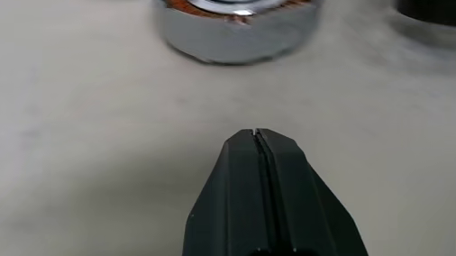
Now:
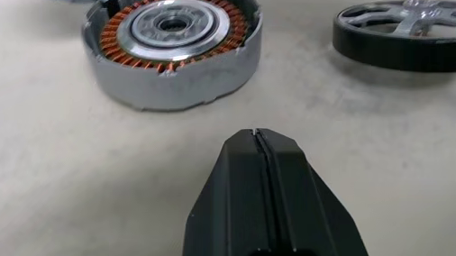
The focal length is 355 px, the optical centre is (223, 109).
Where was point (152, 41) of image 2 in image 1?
out of view
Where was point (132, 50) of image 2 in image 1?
[195, 3]
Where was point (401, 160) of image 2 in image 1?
out of view
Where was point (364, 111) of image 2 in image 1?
[427, 71]
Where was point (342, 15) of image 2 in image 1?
out of view
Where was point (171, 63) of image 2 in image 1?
[236, 16]
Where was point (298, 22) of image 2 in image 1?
out of view
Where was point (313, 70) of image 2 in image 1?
[373, 32]
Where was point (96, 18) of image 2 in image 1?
out of view
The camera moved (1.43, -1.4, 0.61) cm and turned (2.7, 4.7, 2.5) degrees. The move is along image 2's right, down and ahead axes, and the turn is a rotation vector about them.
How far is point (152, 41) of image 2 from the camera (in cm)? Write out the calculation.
Same point in image 1: out of view, so can't triangulate
Estimated depth ≈ 16.8 cm
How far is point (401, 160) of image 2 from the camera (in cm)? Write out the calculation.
Same point in image 1: out of view, so can't triangulate
Estimated depth ≈ 13.9 cm
